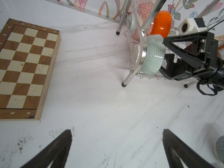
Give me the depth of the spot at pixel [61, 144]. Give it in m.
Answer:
Roughly 0.08 m.
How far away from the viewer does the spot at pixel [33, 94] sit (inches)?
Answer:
Its depth is about 9 in.
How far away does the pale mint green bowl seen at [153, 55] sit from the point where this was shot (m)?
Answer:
Around 0.24 m.
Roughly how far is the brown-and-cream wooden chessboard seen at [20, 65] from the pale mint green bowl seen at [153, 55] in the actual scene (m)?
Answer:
Looks like 0.32 m.
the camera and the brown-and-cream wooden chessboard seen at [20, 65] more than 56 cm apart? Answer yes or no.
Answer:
No.
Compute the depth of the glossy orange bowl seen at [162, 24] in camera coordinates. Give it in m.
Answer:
Somewhere near 0.29 m.
